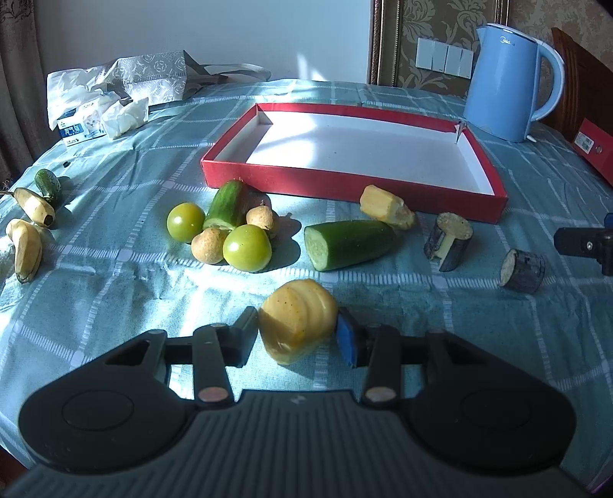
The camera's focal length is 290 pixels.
<question>What's the actual width across the cut cucumber at (339,244) in centimetres? Leave out the unit.</question>
<answer>3.2</answer>
<question>Range to the cut cucumber at (339,244) in centimetres? Leave out the unit.</question>
<answer>19.6</answer>
<question>I'm curious how long the cut cucumber at (339,244) is. Report lengths in centimetres. Leave out the unit.</question>
<answer>6.9</answer>
